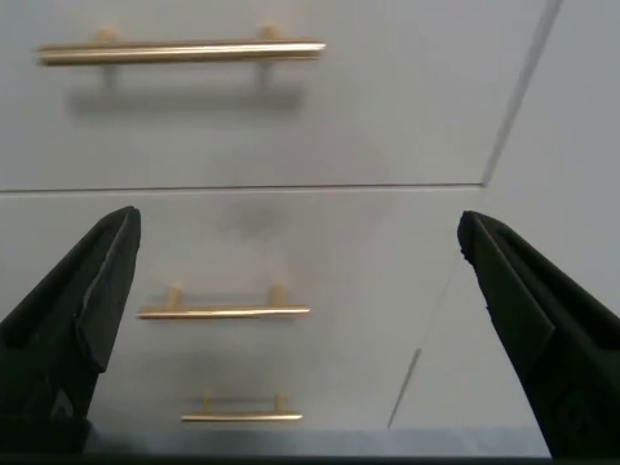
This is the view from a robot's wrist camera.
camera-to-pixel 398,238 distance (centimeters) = 34.0
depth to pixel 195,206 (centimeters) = 29.7
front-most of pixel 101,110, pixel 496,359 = pixel 101,110
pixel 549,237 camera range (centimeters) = 35.9
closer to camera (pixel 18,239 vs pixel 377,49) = pixel 377,49
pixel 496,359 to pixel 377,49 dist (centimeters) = 40.1
